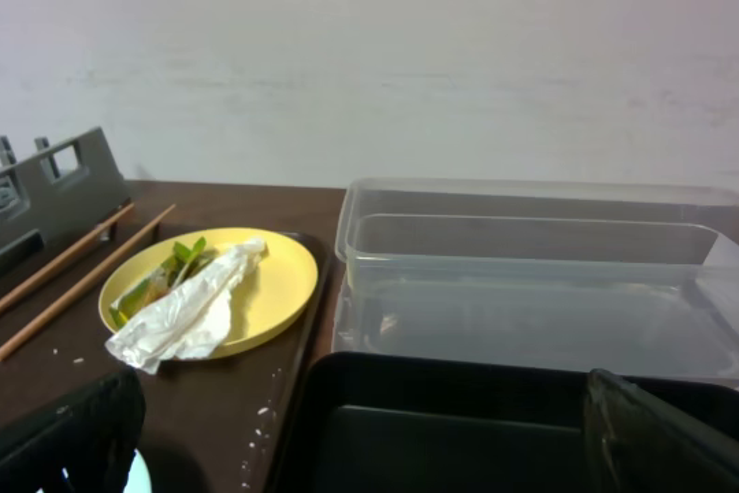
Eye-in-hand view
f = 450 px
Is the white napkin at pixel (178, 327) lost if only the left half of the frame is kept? No
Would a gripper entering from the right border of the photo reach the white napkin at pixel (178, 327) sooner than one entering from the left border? No
